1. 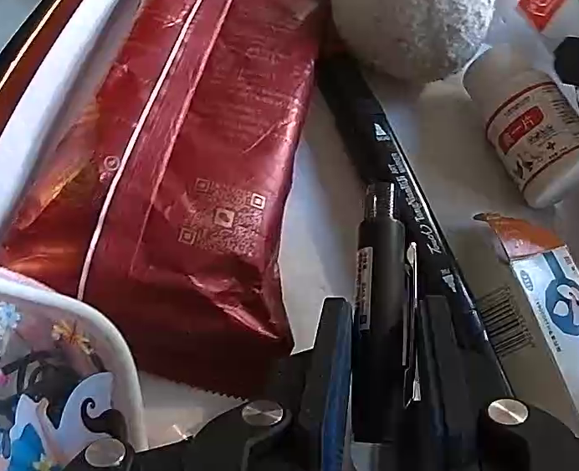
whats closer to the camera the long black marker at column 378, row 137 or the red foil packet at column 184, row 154 The red foil packet is closer to the camera.
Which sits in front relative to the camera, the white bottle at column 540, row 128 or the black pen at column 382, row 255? Looks like the black pen.
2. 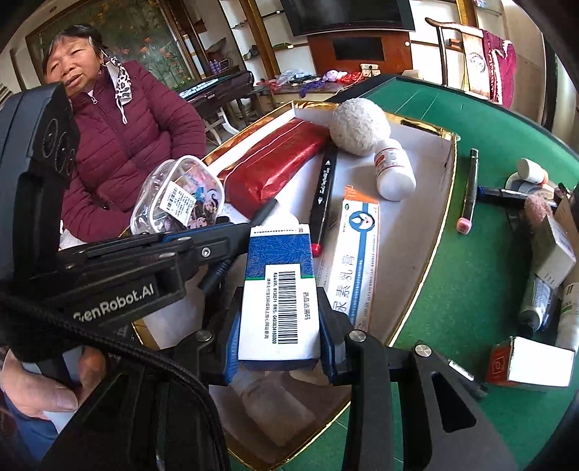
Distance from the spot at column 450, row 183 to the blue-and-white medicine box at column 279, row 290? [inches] About 6.0 inches apart.
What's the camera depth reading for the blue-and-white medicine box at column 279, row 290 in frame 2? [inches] The depth is 3.8 inches.
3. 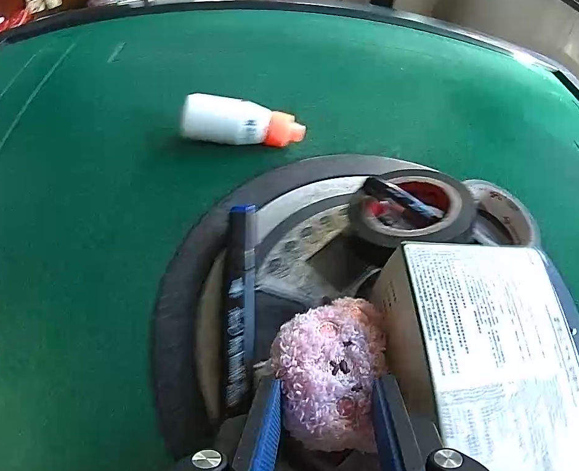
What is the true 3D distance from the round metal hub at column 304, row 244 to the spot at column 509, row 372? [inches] Best guess: 4.3 inches.
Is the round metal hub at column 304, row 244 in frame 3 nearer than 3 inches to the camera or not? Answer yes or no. No
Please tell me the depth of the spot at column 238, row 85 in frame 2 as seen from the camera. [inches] I'd estimate 51.2 inches.
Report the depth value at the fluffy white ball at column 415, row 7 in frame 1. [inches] It's 6.0 inches away.
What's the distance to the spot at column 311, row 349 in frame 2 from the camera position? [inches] The spot at column 311, row 349 in frame 2 sits about 3.1 inches away.
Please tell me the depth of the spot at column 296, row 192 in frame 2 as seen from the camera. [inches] 8.1 inches or so.
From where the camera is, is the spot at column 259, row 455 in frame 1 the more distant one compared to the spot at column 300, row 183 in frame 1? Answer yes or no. No
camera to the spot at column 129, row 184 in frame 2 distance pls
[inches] The spot at column 129, row 184 in frame 2 sits about 17.9 inches away.
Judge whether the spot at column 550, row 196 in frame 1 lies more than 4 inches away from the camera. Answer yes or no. Yes
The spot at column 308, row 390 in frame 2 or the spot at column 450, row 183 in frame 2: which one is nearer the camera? The nearer one is the spot at column 308, row 390 in frame 2.
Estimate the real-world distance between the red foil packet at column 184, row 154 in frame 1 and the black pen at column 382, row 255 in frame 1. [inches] Best guess: 2.3 inches.
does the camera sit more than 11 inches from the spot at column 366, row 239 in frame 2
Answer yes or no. No
